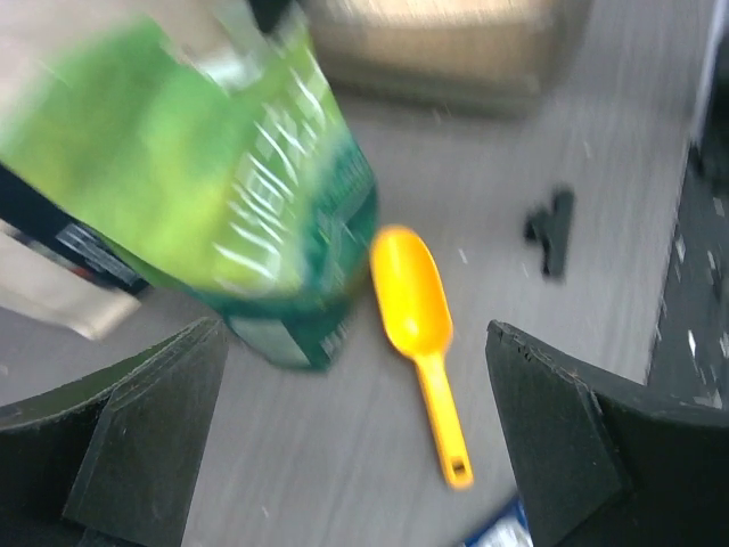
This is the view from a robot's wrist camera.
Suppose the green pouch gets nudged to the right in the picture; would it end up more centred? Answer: Yes
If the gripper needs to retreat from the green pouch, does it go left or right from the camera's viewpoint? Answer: Right
